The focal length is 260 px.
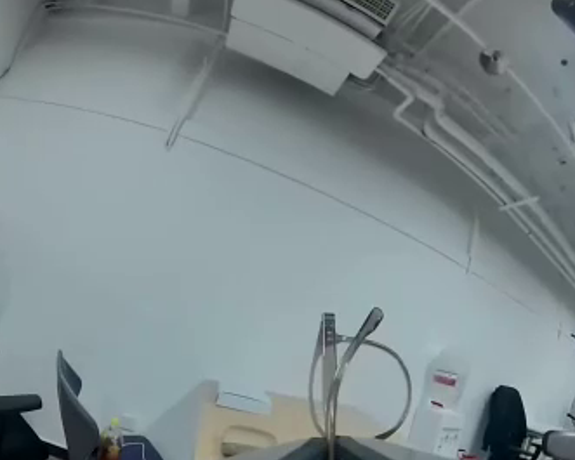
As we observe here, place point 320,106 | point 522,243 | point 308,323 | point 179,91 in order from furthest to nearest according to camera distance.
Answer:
point 522,243 > point 320,106 > point 179,91 > point 308,323

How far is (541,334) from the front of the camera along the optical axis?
7.100ft

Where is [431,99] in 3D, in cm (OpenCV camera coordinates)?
(93.8, -94.4, 163.9)

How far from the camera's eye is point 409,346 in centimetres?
167.2

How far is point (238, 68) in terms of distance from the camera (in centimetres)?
200.8

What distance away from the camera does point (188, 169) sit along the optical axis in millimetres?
1658

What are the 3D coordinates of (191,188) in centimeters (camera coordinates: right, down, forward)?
(-57.9, -26.6, 162.6)

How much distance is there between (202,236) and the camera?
5.095ft

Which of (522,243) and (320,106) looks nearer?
(320,106)

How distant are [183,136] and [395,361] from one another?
212.5cm

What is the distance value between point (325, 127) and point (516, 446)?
10.772ft

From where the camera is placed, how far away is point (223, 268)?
1528 mm

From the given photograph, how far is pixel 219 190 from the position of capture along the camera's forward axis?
1.67 m

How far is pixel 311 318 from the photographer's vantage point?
156.1 cm

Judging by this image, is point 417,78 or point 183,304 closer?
point 183,304

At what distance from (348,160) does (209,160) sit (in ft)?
3.23

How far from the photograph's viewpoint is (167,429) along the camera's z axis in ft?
3.79

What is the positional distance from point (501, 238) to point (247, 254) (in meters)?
2.60

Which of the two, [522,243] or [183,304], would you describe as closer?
[183,304]

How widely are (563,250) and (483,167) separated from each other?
150.5cm

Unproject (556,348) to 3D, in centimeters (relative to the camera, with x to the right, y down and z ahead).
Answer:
(366.8, 136.5, 221.5)

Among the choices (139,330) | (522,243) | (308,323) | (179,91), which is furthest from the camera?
(522,243)

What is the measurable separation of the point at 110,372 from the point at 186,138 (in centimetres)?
147.8
